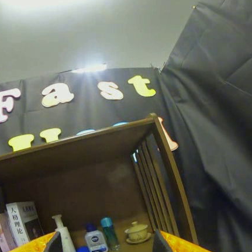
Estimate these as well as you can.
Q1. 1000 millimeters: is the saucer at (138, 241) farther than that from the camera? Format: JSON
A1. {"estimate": false}

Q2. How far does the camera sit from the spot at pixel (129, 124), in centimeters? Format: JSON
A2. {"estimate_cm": 44.3}

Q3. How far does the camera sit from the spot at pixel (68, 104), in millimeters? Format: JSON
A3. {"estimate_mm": 1131}

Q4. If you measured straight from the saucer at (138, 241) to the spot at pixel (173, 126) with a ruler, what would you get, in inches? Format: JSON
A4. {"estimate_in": 33.7}

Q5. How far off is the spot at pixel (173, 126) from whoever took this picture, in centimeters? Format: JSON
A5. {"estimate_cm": 121.0}

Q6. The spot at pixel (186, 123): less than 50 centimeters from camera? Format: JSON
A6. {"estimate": false}

